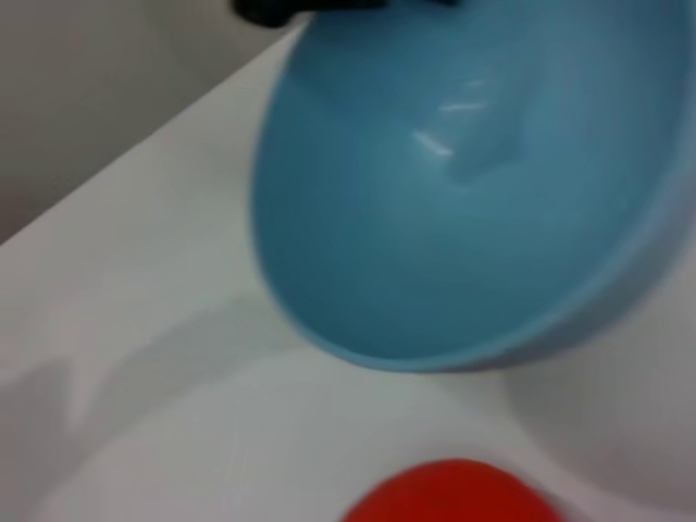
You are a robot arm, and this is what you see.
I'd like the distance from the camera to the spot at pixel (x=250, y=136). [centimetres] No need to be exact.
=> 57 cm
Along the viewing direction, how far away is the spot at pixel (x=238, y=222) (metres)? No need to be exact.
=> 0.49 m
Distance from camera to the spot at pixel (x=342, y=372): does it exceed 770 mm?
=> no
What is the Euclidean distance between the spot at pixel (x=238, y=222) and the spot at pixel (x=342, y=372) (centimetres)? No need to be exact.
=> 18 cm
